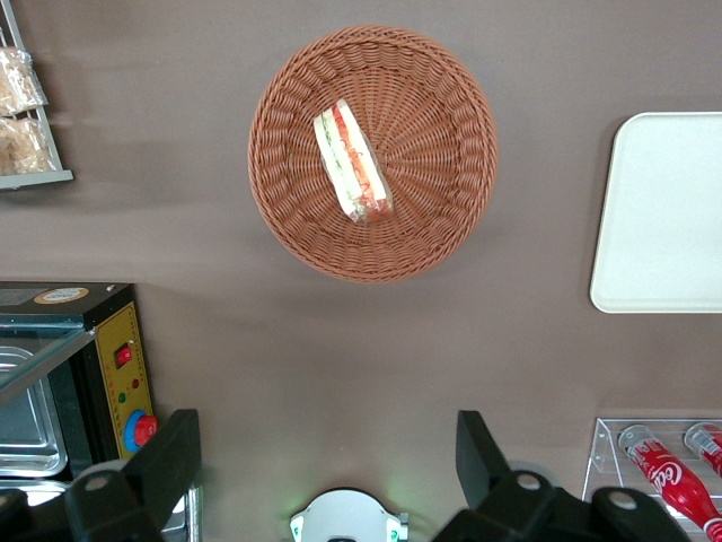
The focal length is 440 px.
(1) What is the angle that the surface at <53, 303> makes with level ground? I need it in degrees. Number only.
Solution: 89
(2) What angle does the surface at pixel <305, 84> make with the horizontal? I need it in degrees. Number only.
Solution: 60
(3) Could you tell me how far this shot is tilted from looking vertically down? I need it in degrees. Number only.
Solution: 17
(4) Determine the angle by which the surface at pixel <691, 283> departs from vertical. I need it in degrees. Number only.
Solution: 90
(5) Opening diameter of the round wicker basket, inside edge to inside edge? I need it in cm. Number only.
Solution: 27.4
